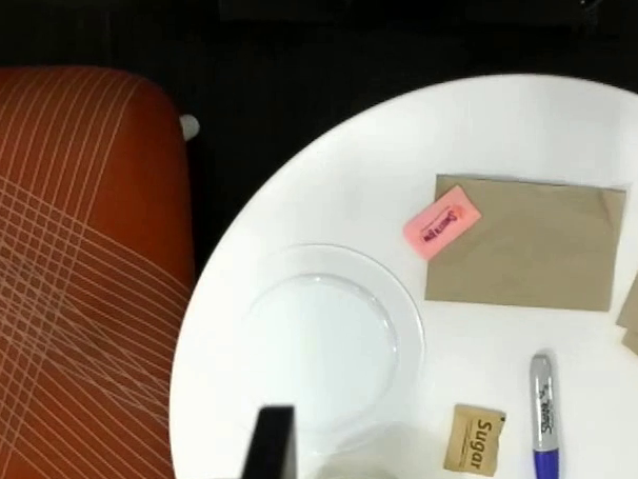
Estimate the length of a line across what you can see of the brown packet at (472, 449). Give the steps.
Actual size ≈ 6.3 cm
Edge pixels: (468, 473), (480, 407)
Size in pixels = √((480 - 468)² + (473 - 407)²) = 67 px
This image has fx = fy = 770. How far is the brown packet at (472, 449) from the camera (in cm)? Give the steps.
Distance from the camera = focal length · actual size / size in pixels = 770 · 6.3 / 67 = 72.4 cm
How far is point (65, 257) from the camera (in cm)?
90.9
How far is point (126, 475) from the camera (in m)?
0.976
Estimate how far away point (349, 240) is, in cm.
64.6
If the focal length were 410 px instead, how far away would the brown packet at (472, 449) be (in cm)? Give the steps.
Distance from the camera = focal length · actual size / size in pixels = 410 · 6.3 / 67 = 38.6 cm
